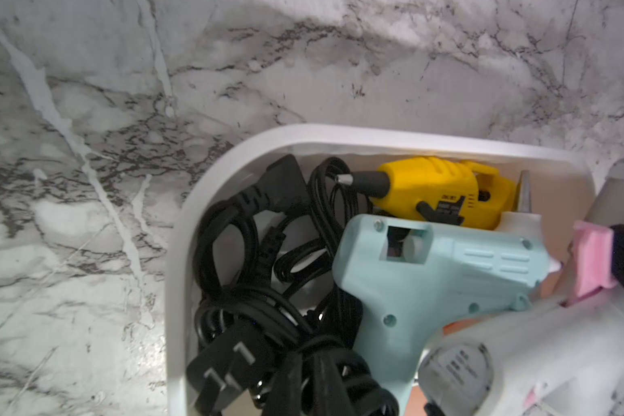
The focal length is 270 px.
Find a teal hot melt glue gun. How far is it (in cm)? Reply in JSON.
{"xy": [460, 272], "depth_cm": 11.1}
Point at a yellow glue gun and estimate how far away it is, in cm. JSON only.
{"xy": [436, 189], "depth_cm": 13.4}
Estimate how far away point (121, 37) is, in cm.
11.7
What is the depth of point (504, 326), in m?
0.106
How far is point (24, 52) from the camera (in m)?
0.106
